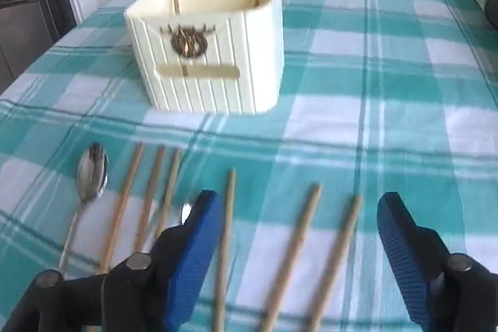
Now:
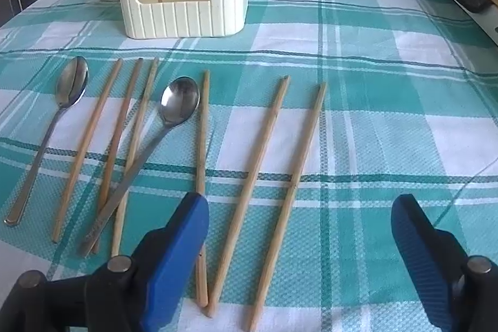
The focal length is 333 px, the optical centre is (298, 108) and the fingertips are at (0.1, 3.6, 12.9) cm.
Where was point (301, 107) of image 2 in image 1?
[331, 228]
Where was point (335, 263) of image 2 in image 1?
out of view
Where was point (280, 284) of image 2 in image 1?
out of view
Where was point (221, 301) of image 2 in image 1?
out of view
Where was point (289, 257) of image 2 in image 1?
out of view
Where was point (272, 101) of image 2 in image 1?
[301, 219]
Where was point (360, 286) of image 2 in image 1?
out of view
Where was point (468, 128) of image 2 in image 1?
out of view
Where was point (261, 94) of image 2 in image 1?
[289, 208]
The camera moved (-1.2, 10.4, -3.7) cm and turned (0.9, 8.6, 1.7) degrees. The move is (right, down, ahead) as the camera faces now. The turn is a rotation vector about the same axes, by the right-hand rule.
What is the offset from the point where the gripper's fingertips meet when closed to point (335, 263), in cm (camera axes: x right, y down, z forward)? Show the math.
In image 1: out of view, so can't triangulate
Depth ≈ 18.4 cm
Right of the camera ≈ 2.2 cm
Down from the camera ≈ 9.3 cm
Offset = (right, down, depth) − fingertips = (2.2, 9.3, 18.4) − (0.1, 3.6, 12.9) = (2.1, 5.7, 5.5) cm
Between the fingers? no
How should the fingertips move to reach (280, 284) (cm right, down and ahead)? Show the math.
In image 1: out of view, so can't triangulate
Depth ≈ 17.1 cm
Right of the camera ≈ -1.0 cm
Down from the camera ≈ 10.0 cm
Offset = (right, down, depth) − fingertips = (-1.0, 10.0, 17.1) − (0.1, 3.6, 12.9) = (-1.1, 6.4, 4.2) cm
Between the fingers? no
